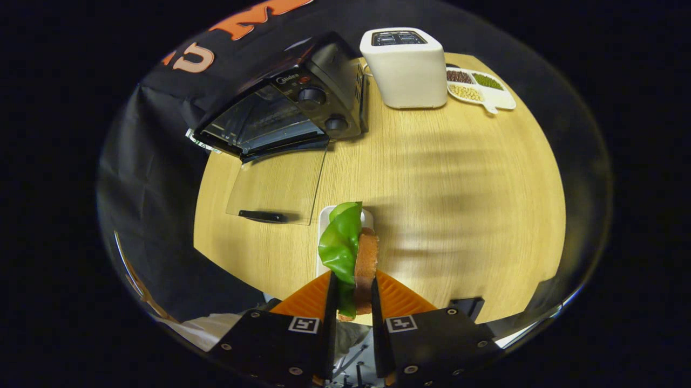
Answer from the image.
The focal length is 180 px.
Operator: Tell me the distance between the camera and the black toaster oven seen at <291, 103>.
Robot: about 7.7 in
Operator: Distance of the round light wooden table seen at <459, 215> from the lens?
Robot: about 8.8 in
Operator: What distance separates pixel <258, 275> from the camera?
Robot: about 12.9 in
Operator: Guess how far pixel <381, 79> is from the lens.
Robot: about 8.7 in
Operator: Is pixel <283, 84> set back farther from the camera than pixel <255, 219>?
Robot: no
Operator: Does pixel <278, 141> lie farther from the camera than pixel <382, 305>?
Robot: yes
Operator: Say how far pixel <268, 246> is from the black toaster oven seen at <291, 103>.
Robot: about 12.1 in
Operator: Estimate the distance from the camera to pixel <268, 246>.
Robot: about 13.1 in
